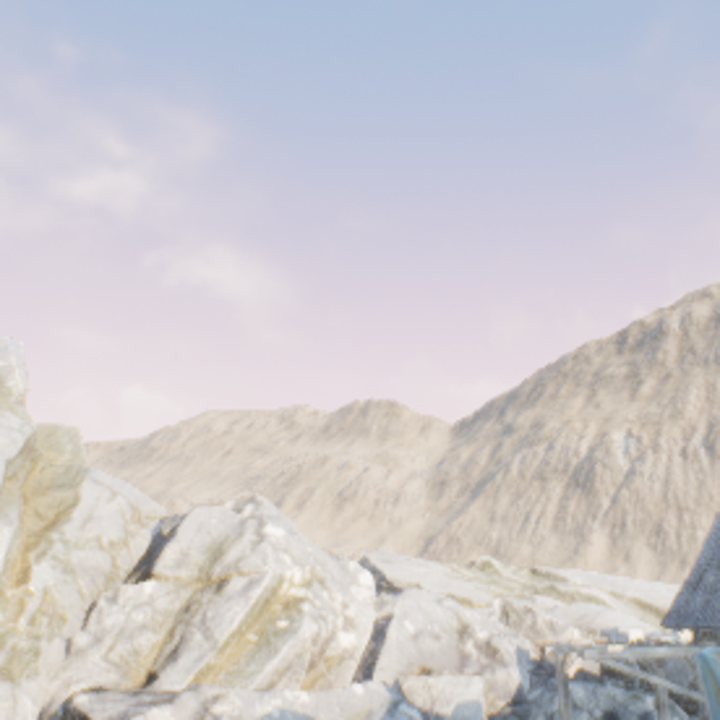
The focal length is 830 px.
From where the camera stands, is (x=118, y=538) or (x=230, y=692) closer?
(x=230, y=692)

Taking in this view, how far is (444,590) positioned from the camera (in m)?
38.7

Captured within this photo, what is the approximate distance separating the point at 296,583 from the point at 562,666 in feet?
27.3

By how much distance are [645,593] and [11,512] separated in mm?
28163

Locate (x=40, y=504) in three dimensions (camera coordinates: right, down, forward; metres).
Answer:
(-9.52, 4.03, 28.19)

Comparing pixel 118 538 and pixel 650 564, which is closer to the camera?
pixel 118 538

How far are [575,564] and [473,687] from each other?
55118 mm

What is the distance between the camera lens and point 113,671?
23.8 meters

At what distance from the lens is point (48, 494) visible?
28.5m

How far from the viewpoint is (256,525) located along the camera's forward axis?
28.6 metres

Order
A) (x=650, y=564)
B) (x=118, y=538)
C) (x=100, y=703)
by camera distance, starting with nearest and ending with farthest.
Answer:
(x=100, y=703) → (x=118, y=538) → (x=650, y=564)

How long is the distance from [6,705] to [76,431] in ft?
48.0

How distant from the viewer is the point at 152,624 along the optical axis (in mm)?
25210

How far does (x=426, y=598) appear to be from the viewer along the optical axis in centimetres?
2964

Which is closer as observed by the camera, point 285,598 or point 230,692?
point 230,692

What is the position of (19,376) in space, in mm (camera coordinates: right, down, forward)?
(-10917, 179, 29481)

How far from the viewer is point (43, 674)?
76.9 ft

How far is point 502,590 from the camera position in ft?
129

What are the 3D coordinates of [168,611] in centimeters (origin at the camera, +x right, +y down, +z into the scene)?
(-504, 660, 2559)

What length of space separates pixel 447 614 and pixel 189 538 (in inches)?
350

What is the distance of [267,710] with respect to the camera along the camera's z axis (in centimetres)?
2237

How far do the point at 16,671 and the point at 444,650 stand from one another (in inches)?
482

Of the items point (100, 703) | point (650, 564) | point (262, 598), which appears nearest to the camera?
point (100, 703)
